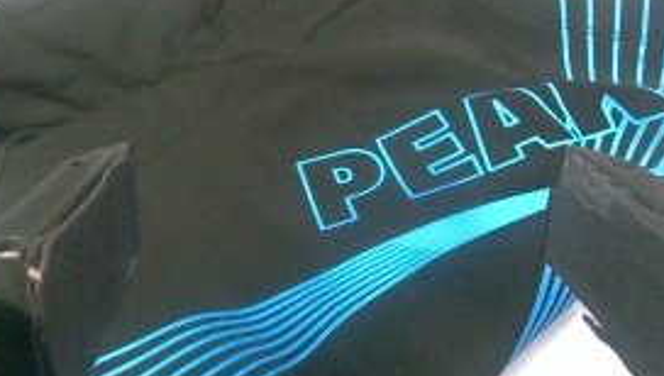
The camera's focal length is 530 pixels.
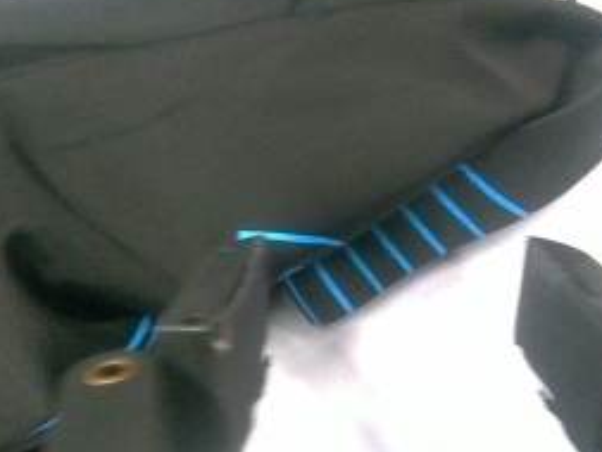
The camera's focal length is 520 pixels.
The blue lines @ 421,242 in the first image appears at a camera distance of 19.1 cm.
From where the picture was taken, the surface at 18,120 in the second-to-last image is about 24.7 cm away.
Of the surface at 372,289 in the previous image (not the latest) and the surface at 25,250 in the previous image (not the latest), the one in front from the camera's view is the surface at 25,250 in the previous image (not the latest).
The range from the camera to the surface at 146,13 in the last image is 26.4 cm.
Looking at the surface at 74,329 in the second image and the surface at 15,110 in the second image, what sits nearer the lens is the surface at 74,329 in the second image.
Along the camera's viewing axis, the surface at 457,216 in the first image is 19.6 cm out.
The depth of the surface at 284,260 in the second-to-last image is 19.7 cm.
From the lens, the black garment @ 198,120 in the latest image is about 21.2 cm away.
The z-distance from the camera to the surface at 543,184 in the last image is 17.4 cm.
